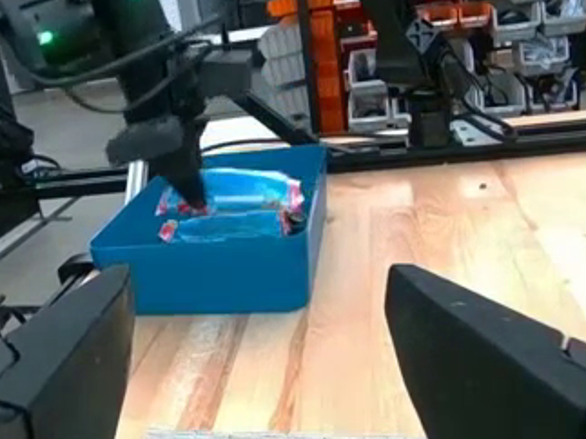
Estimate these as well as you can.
Q: I need to know if the spot at pixel (x=185, y=126) is closer than 40 cm to the camera.
A: No
Q: I need to know if the spot at pixel (x=229, y=173) is closer than 100 cm to the camera.
A: Yes
Q: I need to know if the spot at pixel (x=49, y=220) is closer than 820 cm to the camera.
A: Yes
Q: I need to know if the spot at pixel (x=508, y=28) is closer than 100 cm to the camera.
A: No
Q: I need to know if the spot at pixel (x=249, y=378) is closer than 20 cm to the camera.
A: No
Q: I need to know if the spot at pixel (x=242, y=78) is closer than 20 cm to the camera.
A: No
Q: Estimate how far from the lens the spot at pixel (x=349, y=122) is. Roughly is fine.
A: 267 cm
